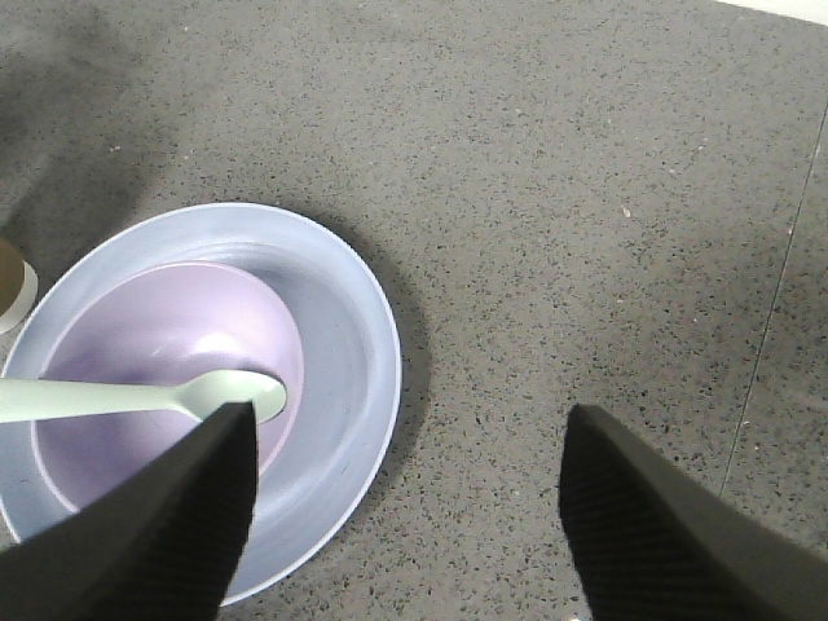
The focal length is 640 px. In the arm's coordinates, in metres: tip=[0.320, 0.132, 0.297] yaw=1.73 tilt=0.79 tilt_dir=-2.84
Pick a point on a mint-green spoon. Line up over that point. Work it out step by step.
Mint-green spoon: pixel (27, 400)
Going straight down, the gripper lands at: (466, 526)
Error right in the image ≈ -0.203 m
Error up in the image ≈ 0.051 m
Image right, in the arm's axes = (cos(yaw), sin(yaw)) = (cos(1.73), sin(1.73)) = (-0.159, 0.987)
Image up, in the arm's axes = (-sin(yaw), cos(yaw)) = (-0.987, -0.159)
Move = error right × image right + error up × image up = -0.203 × (-0.159, 0.987) + 0.051 × (-0.987, -0.159) = (-0.018, -0.208) m
New position = tip + move = (0.320, 0.132) + (-0.018, -0.208) = (0.302, -0.076) m
Distance to move = √((-0.018)² + (-0.208)²) = 0.209 m
Lined up to begin with (within 0.02 m)? 0.209 ≥ 0.02, so no
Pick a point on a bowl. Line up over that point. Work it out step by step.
Bowl: pixel (324, 468)
Going straight down, the gripper lands at: (466, 526)
Error right in the image ≈ -0.073 m
Error up in the image ≈ 0.027 m
Image right, in the arm's axes = (cos(yaw), sin(yaw)) = (cos(1.73), sin(1.73)) = (-0.159, 0.987)
Image up, in the arm's axes = (-sin(yaw), cos(yaw)) = (-0.987, -0.159)
Move = error right × image right + error up × image up = -0.073 × (-0.159, 0.987) + 0.027 × (-0.987, -0.159) = (-0.015, -0.076) m
New position = tip + move = (0.320, 0.132) + (-0.015, -0.076) = (0.305, 0.056) m
Distance to move = √((-0.015)² + (-0.076)²) = 0.077 m
Lined up to begin with (within 0.02 m)? 0.077 ≥ 0.02, so no
